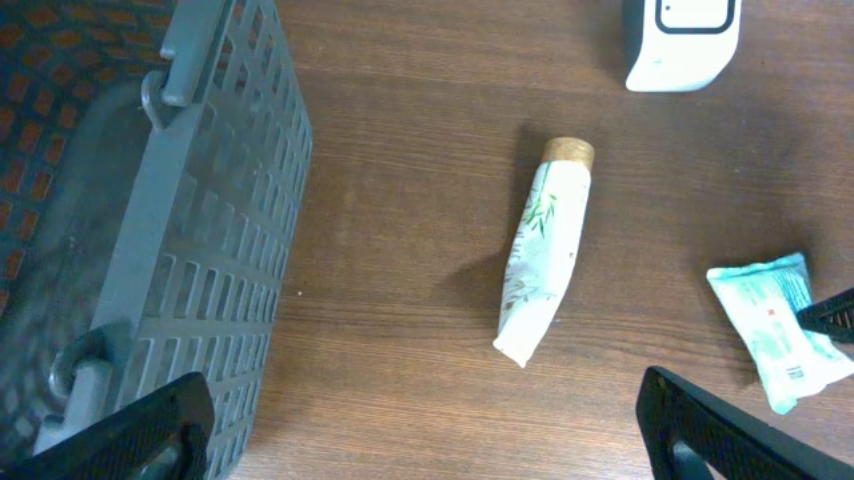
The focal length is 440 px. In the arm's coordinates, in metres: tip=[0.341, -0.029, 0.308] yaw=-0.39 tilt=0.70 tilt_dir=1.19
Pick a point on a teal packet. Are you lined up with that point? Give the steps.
Teal packet: pixel (761, 288)
Where the gripper would land if lowered vertically: (429, 360)
Error right in the image ~ 0.302 m
Error up in the image ~ 0.065 m
Image right, in the arm's axes = (cos(yaw), sin(yaw)) = (cos(-0.39), sin(-0.39)) = (0.925, -0.380)
Image up, in the arm's axes = (-sin(yaw), cos(yaw)) = (0.380, 0.925)
Move = error right * image right + error up * image up = 0.302 * (0.925, -0.380) + 0.065 * (0.380, 0.925) = (0.304, -0.055) m
Target = tip + move = (0.341, -0.029) + (0.304, -0.055) = (0.645, -0.084) m
Length of the move = sqrt(0.304**2 + (-0.055)**2) = 0.309 m
Lined up (within 0.02 m)? 0.309 >= 0.02, so no
